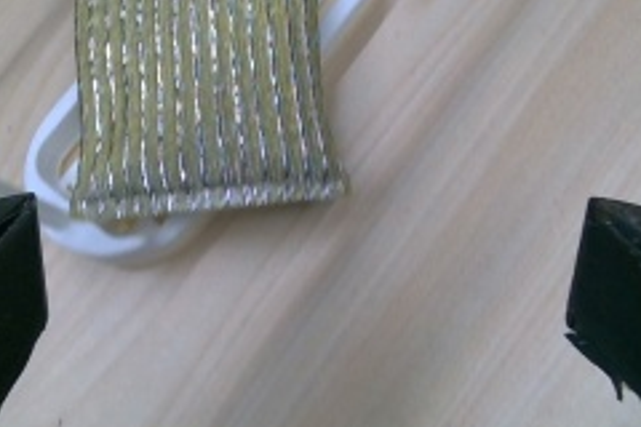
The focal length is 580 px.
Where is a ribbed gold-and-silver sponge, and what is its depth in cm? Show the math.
Position in the image: (204, 126)
Opposite edges: (79, 49), (316, 27)
Size in pixels = sqrt((316 - 79)^2 + (49 - 27)^2) = 238 px
Physical size: about 8.0 cm
Depth = focal length * physical size / size in pixels = 580 * 8.0 / 238 = 19.5 cm
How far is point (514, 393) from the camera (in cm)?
17.7
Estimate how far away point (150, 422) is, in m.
0.20
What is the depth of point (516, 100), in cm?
20.0
